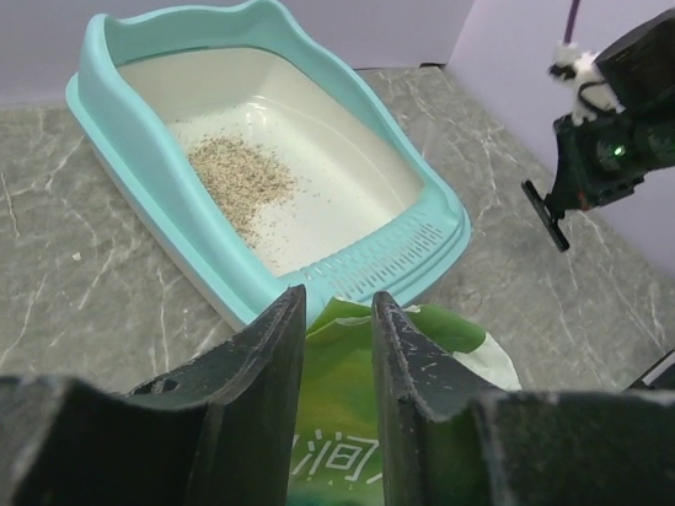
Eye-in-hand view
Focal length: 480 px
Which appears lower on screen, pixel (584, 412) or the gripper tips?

Pixel (584, 412) is lower in the camera image.

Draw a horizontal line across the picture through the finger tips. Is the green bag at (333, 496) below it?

Yes.

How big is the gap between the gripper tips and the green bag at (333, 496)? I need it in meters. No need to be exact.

It measures 0.21 meters.

